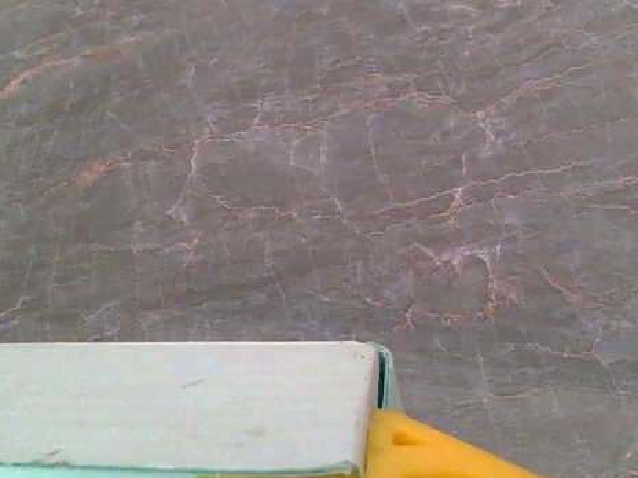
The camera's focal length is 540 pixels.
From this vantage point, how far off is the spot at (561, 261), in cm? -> 20.3 cm.
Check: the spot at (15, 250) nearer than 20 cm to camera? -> No.
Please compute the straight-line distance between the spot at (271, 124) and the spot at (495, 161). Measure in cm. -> 11.6 cm.
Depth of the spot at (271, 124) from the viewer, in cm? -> 28.1 cm.
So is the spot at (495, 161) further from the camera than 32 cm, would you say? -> No.
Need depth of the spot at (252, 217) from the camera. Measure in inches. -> 10.1 in.
